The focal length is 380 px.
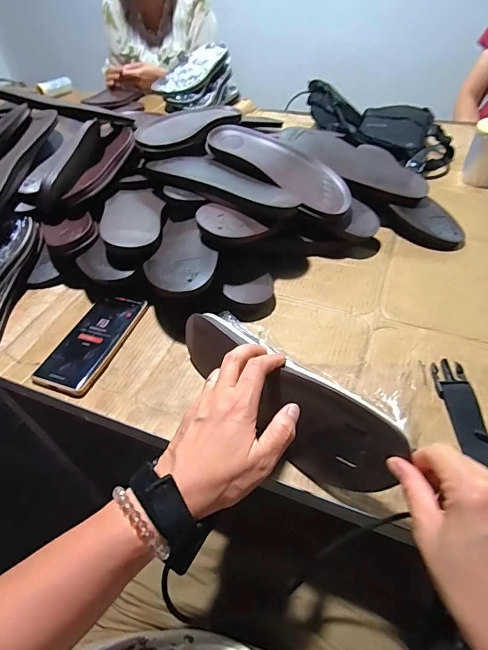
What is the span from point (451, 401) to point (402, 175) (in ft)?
1.382

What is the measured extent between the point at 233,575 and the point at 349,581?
0.142 meters

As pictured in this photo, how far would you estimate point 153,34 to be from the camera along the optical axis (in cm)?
124.1

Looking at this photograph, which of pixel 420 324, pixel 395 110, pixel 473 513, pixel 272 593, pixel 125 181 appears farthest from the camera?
pixel 395 110

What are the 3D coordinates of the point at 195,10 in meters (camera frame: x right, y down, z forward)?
(-0.151, -0.969, 1.176)

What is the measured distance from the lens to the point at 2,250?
563 millimetres

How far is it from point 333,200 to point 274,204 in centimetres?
11.6

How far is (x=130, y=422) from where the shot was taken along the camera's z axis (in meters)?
0.434

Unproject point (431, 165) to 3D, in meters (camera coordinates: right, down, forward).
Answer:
(0.404, -0.345, 0.824)

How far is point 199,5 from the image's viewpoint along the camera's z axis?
3.849 ft

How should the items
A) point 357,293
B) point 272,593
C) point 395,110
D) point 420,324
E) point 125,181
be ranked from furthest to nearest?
point 395,110, point 125,181, point 357,293, point 420,324, point 272,593

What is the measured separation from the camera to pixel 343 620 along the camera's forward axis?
15.74 inches

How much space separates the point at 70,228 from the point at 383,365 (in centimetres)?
50.4

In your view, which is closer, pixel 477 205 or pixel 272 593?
pixel 272 593

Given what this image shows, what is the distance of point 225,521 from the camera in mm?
442

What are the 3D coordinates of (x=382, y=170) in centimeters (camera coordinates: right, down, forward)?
(23.8, -26.8, 65.9)

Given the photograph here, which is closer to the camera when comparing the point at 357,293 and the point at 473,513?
the point at 473,513

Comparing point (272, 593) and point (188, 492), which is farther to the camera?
point (272, 593)

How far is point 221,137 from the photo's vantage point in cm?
65.4

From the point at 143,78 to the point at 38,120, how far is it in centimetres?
62.5

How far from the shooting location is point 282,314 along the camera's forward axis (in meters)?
0.529

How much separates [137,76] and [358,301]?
1.034 metres

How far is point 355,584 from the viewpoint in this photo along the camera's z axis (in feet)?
1.477
